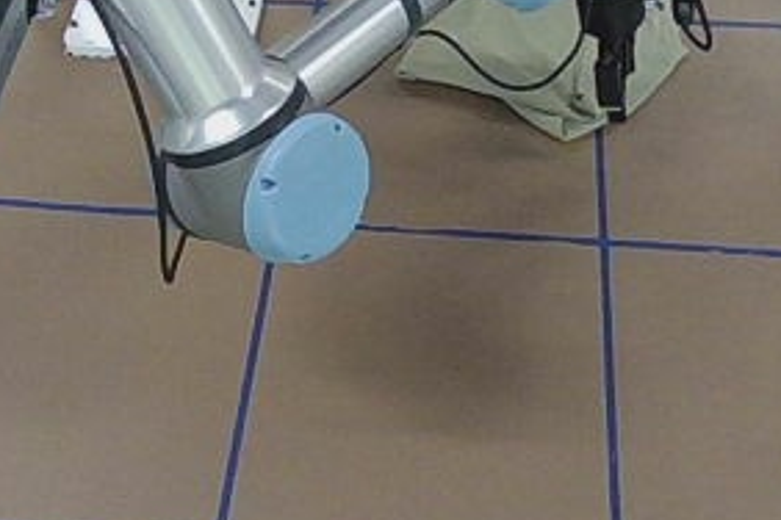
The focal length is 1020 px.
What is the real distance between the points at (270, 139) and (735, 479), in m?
0.632
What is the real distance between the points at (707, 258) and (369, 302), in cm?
40.9
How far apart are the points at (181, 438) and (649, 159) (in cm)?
67.7
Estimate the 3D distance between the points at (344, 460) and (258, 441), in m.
0.095
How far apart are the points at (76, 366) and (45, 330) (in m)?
0.063
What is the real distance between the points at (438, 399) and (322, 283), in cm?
20.4
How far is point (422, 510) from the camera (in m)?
1.047
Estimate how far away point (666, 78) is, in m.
1.403
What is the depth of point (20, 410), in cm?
111.1
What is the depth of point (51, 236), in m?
1.245
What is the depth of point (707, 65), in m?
1.415
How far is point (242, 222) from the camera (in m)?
0.766
